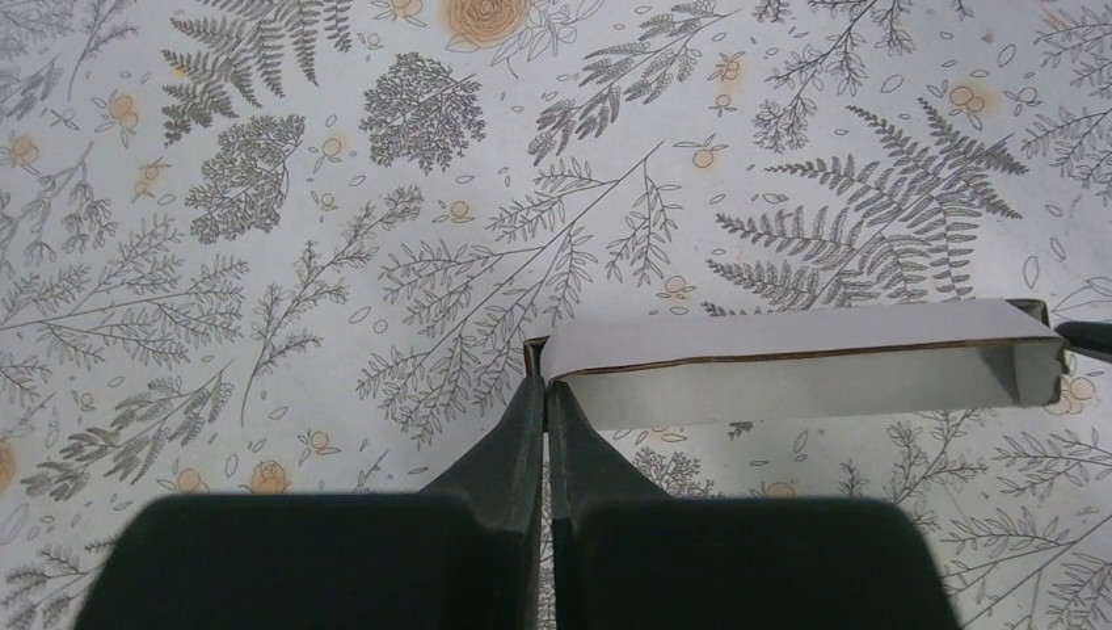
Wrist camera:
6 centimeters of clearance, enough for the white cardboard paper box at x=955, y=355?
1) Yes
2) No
1
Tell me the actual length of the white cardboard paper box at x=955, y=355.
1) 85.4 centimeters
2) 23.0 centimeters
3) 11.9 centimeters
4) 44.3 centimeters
3
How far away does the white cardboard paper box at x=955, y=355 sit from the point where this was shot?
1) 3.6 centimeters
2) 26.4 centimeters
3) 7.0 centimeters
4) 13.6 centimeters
4
